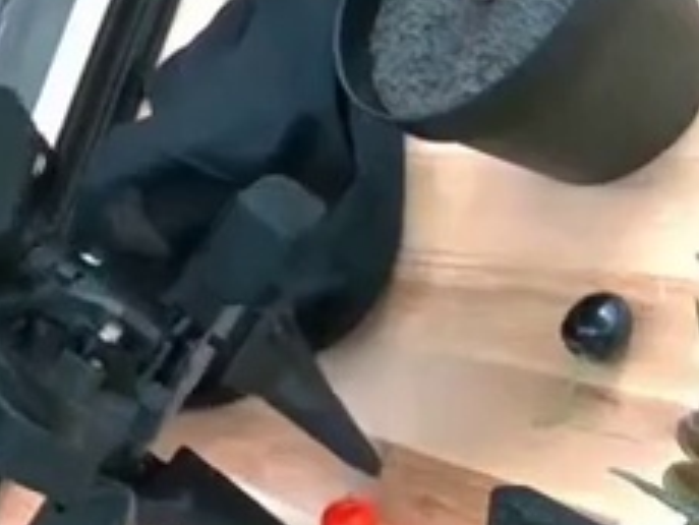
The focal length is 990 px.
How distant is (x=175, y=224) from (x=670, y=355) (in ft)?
0.946

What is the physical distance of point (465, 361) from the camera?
419 millimetres

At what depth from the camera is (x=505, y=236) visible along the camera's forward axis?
43.0cm

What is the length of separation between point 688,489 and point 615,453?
12.0cm

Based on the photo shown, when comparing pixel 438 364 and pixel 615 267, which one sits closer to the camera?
pixel 615 267

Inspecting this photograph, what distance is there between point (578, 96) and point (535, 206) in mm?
92

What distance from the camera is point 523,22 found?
1.137 ft

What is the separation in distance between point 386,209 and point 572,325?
0.132 meters

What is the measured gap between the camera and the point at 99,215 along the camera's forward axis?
57.4cm

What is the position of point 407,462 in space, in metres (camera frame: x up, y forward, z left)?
(-0.085, 0.418, -0.024)

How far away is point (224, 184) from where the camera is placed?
52.5cm

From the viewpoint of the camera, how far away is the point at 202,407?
0.525m

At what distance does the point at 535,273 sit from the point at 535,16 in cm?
11.1

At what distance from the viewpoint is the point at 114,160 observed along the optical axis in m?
0.564

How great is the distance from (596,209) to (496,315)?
57 mm

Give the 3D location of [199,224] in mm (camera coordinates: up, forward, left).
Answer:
(21, 542, 83)

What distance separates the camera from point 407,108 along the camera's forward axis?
36.9cm

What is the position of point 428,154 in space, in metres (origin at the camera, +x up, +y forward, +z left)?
(0.050, 0.483, -0.036)

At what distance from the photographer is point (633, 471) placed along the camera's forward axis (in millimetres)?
350
